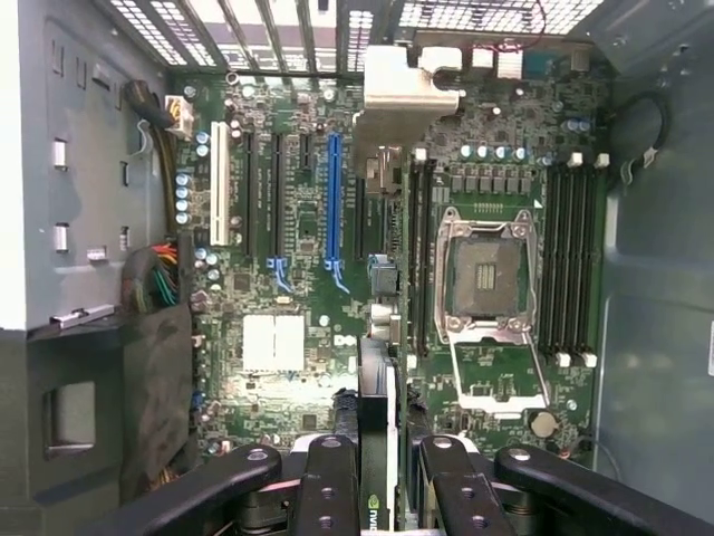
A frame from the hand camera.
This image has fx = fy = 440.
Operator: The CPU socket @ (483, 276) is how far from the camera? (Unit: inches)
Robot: 13.0 inches.
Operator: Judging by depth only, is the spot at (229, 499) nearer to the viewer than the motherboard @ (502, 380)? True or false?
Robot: True.
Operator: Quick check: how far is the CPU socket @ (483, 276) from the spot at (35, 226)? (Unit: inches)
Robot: 10.9 inches.
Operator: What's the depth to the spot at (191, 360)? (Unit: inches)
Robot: 12.8 inches.
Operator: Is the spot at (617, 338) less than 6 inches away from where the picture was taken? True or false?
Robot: False.
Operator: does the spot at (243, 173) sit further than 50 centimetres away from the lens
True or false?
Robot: False.
